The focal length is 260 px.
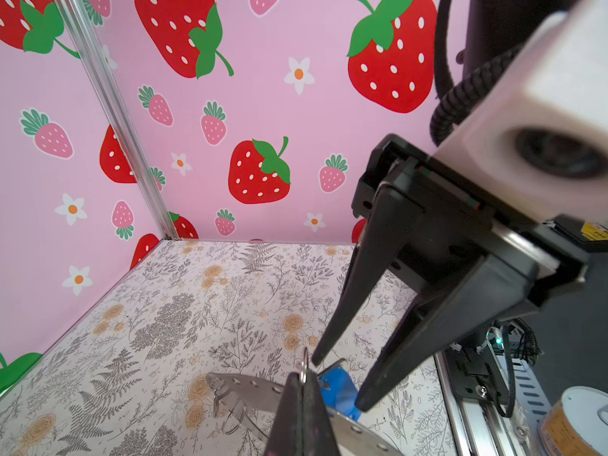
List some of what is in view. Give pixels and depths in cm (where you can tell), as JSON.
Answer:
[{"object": "can", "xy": [600, 425], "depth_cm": 26.2}, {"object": "metal rail", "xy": [474, 417], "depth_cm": 33.2}, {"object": "blue tag", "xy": [336, 388]}]

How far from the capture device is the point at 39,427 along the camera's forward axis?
1.224 ft

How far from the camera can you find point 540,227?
0.11 m

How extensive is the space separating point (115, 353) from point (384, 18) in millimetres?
763

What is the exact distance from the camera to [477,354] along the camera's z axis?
0.39 metres

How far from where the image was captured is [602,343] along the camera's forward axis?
393 millimetres

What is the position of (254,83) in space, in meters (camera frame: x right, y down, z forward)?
(-0.109, -0.296, 0.573)

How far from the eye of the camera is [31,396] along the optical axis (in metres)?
0.41

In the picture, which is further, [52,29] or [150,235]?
[150,235]

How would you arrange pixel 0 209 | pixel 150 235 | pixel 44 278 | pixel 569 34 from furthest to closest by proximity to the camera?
pixel 150 235 → pixel 44 278 → pixel 0 209 → pixel 569 34

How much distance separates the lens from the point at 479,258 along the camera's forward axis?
0.10 metres

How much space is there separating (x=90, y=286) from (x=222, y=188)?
38.2 cm

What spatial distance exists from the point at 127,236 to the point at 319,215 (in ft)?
1.73

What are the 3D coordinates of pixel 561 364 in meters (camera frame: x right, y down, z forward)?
(0.385, 0.191, 0.373)

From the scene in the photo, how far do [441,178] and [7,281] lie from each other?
27.55 inches

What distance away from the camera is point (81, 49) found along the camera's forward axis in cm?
58.2

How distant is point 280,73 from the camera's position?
55.3 centimetres

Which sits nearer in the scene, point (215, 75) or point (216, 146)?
point (215, 75)
